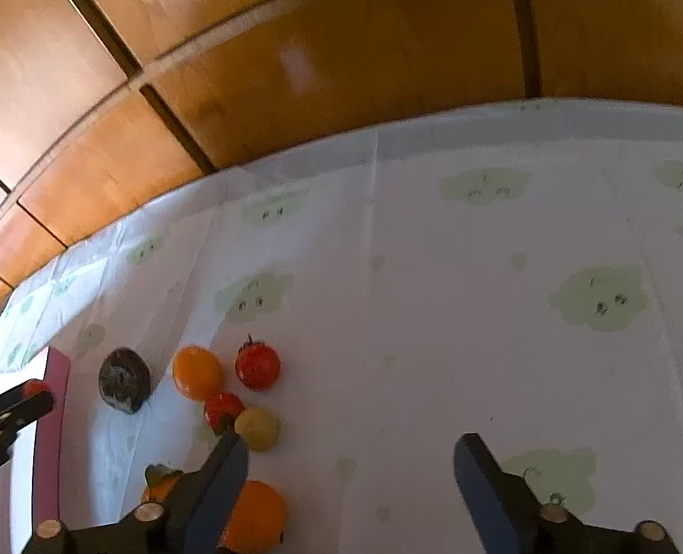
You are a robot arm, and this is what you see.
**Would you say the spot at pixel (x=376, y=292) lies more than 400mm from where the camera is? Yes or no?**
No

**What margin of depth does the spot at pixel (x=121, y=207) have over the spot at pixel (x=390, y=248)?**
242mm

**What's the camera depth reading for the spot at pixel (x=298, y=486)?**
175mm

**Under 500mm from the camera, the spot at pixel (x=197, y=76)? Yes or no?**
Yes

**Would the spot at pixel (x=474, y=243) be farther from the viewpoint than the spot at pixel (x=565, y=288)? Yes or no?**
Yes

